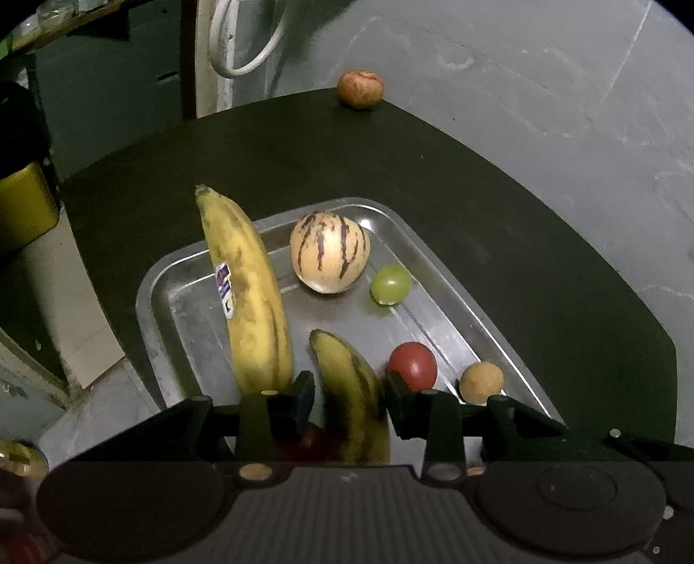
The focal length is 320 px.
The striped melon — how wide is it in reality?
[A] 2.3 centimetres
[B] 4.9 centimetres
B
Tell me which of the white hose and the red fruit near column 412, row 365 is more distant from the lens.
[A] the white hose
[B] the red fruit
A
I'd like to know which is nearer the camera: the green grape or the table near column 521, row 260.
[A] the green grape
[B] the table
A
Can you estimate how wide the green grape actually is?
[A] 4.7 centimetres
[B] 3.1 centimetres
B
